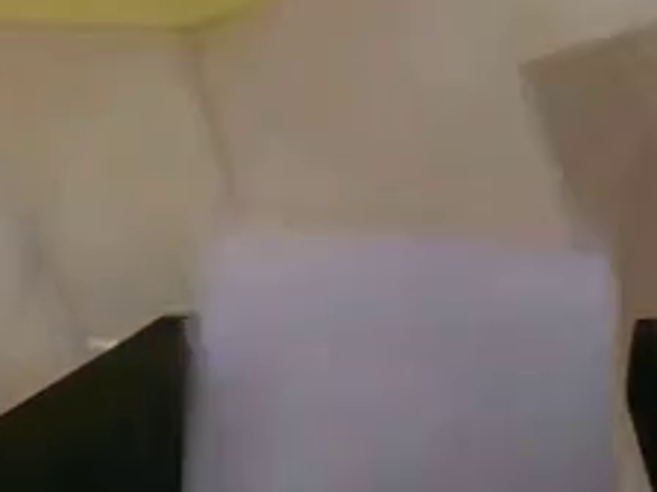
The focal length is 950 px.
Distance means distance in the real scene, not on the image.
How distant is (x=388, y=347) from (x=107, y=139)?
5.4 centimetres

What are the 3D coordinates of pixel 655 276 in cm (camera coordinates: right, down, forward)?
(4.3, 0.4, 12.6)

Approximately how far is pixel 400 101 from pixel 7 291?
0.06 metres

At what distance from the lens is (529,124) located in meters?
0.13

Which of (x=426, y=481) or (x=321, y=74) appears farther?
(x=321, y=74)

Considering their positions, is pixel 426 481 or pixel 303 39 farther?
pixel 303 39

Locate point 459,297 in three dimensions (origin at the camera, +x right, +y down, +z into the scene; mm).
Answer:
(13, 5, 94)

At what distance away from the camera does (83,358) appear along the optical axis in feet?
0.41

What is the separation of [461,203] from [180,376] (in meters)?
0.05

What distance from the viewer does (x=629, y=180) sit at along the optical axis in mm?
127

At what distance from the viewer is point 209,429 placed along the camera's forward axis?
3.78 inches

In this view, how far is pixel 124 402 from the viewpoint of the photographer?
0.08 m

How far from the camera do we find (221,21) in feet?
0.42

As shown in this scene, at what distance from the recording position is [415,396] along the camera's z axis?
0.09 meters

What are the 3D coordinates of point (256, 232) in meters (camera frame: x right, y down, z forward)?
(-0.009, -0.002, 0.125)

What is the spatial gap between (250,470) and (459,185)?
5.0 cm

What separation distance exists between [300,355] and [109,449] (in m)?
0.02

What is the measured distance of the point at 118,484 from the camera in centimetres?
8.0

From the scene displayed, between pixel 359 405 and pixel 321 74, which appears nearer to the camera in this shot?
pixel 359 405

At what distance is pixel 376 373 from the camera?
94 mm
